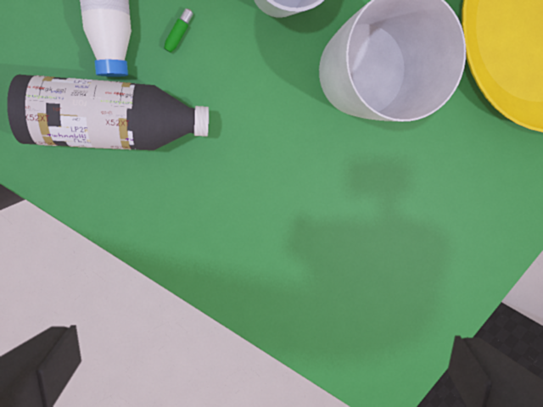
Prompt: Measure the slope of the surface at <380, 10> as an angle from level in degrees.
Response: approx. 86°

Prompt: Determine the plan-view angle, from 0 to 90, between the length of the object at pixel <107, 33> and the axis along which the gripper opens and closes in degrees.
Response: approx. 86°

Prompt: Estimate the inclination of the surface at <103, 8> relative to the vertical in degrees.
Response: approx. 85°

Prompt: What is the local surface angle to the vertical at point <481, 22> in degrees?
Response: approx. 90°

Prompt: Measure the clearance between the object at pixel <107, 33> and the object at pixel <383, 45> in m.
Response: approx. 0.200m

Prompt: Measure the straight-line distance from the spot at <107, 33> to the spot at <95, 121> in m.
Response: approx. 0.086m

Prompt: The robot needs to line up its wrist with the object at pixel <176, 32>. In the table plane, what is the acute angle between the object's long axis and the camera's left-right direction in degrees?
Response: approx. 59°

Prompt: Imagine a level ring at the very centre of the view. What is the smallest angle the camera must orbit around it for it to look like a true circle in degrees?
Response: approx. 15°

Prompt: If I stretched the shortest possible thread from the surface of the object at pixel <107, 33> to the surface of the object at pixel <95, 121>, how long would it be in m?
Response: approx. 0.006m

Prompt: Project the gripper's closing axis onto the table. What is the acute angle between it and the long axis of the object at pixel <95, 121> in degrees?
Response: approx. 2°

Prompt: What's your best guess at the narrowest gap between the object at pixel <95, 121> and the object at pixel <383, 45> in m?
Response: approx. 0.129m

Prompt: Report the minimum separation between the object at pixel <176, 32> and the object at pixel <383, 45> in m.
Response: approx. 0.146m

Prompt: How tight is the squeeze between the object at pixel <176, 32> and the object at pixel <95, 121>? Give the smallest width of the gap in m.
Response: approx. 0.043m

